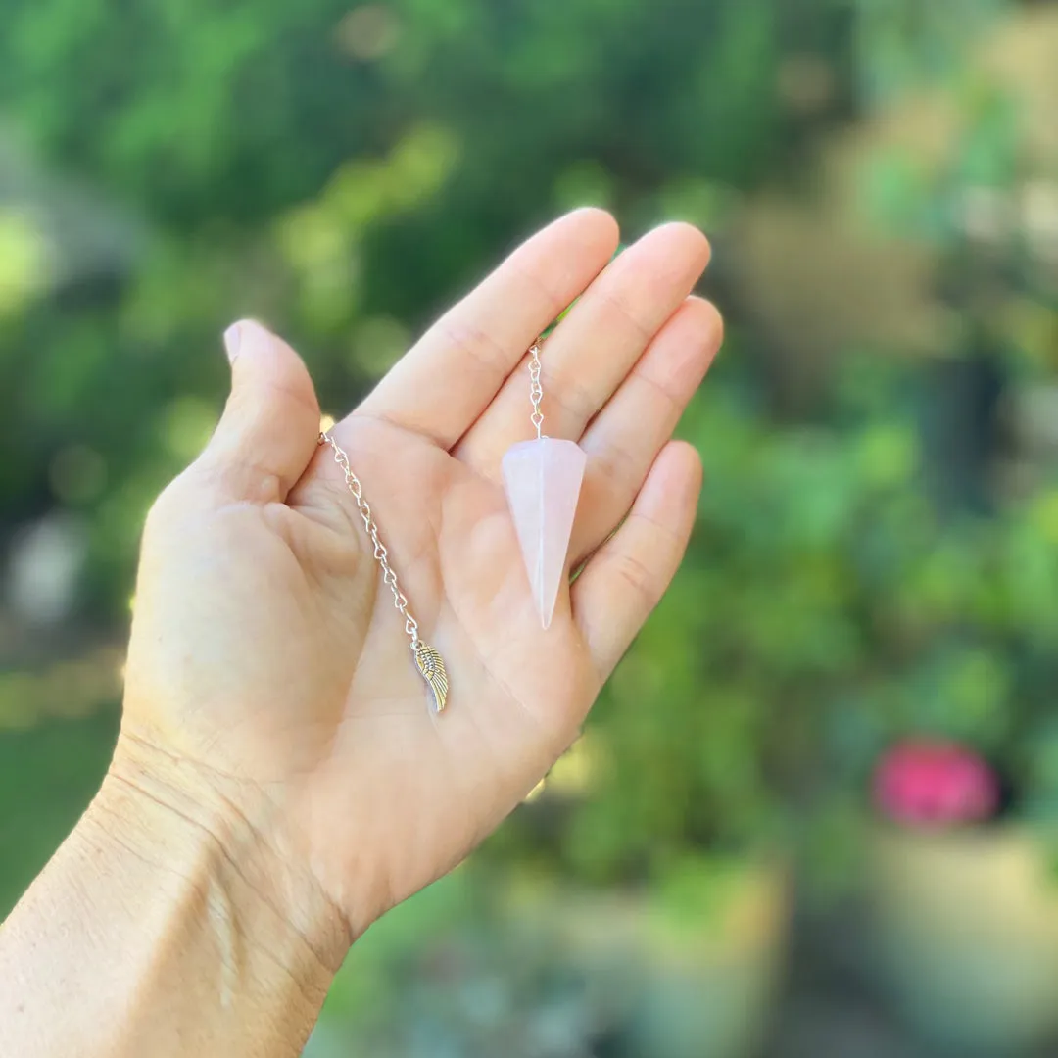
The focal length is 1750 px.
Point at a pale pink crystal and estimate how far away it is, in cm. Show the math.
Pixel: (543, 511)
Edges: (543, 437), (545, 627)
Size in the image = √((545 - 543)² + (627 - 437)²) = 190 px
Physical size ≈ 4.2 cm
Depth = focal length · physical size / size in the image = 1750 · 4.2 / 190 = 38.7 cm
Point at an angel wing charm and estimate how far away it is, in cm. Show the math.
Pixel: (433, 674)
Edges: (420, 640), (444, 710)
Size in the image = √((444 - 420)² + (710 - 640)²) = 74 px
Physical size ≈ 1.6 cm
Depth = focal length · physical size / size in the image = 1750 · 1.6 / 74 = 37.8 cm
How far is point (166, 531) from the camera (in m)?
0.357
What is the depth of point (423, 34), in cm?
53.5
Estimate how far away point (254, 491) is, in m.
0.366
